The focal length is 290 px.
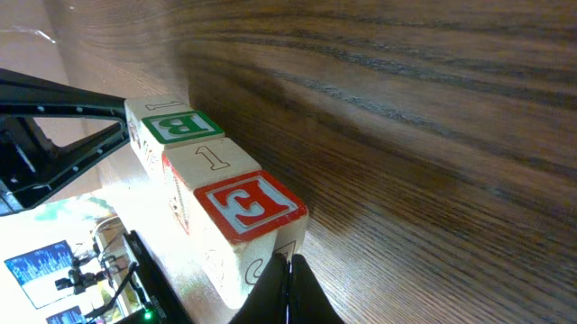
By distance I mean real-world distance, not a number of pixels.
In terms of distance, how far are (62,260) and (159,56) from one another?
7.174ft

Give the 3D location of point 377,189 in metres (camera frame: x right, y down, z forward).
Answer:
(0.027, 0.009, 0.087)

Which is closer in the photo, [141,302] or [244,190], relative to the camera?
[244,190]

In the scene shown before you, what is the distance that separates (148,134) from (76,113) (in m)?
0.053

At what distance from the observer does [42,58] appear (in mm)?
666

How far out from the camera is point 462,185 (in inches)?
2.68

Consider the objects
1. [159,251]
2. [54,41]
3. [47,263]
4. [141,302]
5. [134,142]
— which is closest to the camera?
[134,142]

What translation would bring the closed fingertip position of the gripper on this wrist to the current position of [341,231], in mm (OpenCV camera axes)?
(20, -9, 10)

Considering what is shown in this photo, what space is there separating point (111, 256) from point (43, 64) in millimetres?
1525

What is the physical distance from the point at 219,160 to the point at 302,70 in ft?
0.156

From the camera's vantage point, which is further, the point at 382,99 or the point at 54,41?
the point at 54,41

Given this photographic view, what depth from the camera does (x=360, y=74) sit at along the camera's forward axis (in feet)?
0.267

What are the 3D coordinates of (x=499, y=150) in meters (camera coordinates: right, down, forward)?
(0.045, -0.002, 0.060)

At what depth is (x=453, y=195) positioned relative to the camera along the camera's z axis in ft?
0.231

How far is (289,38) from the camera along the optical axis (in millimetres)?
99

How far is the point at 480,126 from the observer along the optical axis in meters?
0.062

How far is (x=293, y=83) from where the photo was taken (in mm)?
103

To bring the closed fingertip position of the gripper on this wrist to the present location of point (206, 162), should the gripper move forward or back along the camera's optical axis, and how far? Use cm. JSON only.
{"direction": "forward", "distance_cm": 2.0}

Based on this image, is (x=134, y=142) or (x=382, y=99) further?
(x=134, y=142)

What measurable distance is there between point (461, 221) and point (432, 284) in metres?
0.023

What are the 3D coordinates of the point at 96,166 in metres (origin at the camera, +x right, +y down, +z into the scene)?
(-0.483, 0.013, 0.742)

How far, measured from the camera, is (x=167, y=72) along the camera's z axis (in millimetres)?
193

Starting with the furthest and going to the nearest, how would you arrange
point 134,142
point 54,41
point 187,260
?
point 54,41, point 187,260, point 134,142

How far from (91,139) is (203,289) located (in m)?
0.170

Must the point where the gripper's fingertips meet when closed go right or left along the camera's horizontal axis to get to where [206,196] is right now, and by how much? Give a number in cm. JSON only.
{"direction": "left", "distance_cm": 2.6}

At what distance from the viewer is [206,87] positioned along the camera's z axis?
0.156 metres

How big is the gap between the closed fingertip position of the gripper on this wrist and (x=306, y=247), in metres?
0.031
